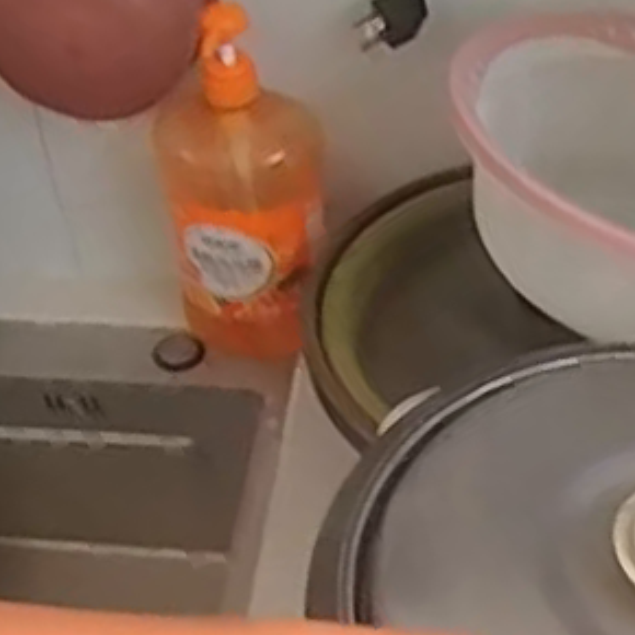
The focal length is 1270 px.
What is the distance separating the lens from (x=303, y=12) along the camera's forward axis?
34.70 inches

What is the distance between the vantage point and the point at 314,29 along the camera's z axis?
89.2 cm

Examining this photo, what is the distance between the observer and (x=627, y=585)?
48.0cm

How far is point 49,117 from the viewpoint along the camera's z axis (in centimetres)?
93.0

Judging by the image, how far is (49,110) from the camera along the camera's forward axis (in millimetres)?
925

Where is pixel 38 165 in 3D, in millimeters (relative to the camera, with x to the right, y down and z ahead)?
(-211, -114, 966)

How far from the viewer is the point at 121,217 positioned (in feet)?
3.244

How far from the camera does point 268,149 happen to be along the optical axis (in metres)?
0.904

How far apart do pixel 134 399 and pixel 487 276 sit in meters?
0.293

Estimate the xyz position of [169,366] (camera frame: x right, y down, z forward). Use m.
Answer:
(-0.114, 0.039, 0.977)

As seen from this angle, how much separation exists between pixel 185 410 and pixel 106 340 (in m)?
0.082

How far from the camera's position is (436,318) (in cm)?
91.2

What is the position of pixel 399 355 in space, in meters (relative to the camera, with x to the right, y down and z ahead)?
(0.060, 0.029, 0.925)

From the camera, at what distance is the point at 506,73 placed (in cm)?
80.1
